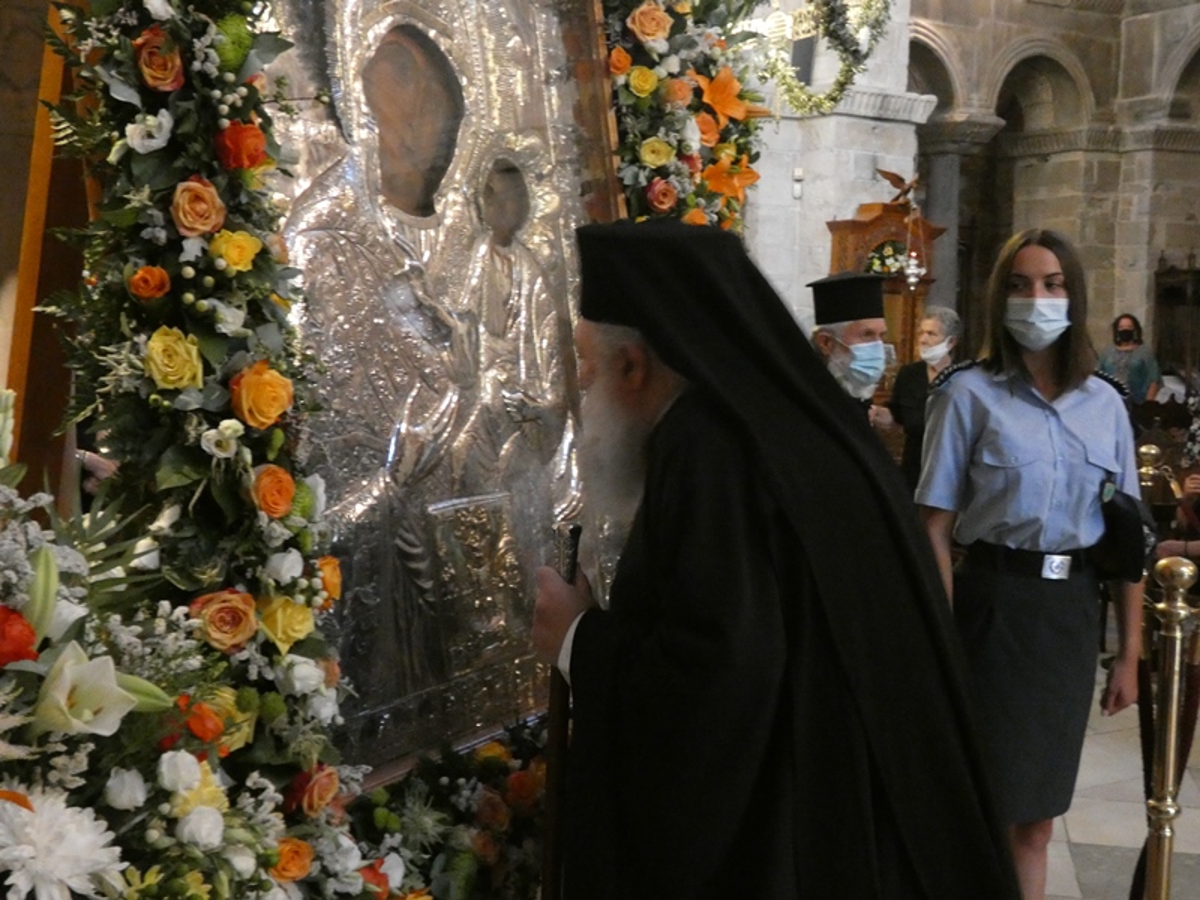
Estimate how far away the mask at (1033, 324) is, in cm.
287.0
